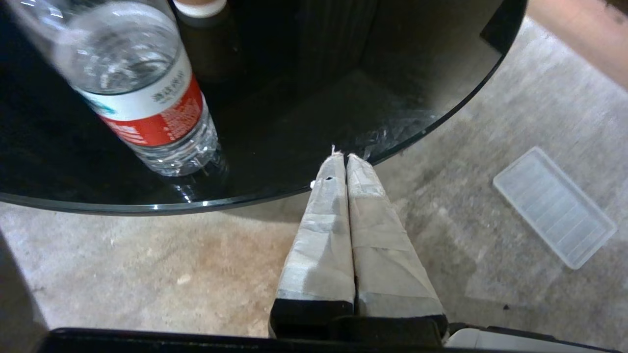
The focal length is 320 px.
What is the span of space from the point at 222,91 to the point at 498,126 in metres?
0.800

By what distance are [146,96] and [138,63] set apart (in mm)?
19

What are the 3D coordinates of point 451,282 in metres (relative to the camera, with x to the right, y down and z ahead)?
(0.297, 0.219, 0.684)

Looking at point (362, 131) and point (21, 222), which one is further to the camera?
point (21, 222)

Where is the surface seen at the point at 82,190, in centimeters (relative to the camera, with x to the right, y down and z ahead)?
(-18.8, 0.7, 25.6)

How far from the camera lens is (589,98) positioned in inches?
36.14

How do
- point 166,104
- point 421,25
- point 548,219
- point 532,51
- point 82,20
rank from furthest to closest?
1. point 532,51
2. point 548,219
3. point 421,25
4. point 166,104
5. point 82,20

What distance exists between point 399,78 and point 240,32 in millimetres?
176

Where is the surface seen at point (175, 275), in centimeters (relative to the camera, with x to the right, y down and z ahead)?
(-27.9, 19.1, 64.0)

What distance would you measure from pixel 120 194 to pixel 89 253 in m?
0.501

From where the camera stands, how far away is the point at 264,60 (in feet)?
1.066

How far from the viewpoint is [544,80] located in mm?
929

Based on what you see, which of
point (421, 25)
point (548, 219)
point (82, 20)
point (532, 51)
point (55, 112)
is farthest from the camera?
point (532, 51)

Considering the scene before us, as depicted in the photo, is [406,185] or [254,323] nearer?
[254,323]

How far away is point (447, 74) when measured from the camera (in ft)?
1.114

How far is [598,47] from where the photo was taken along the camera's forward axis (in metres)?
1.008

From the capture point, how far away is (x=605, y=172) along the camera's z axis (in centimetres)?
82.5

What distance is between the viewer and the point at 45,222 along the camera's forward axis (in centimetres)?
65.1

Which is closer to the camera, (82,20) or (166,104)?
(82,20)

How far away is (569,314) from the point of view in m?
0.682

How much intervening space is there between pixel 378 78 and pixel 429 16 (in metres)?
0.118

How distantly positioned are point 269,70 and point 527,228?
0.731 metres

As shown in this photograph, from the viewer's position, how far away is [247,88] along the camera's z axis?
310 mm
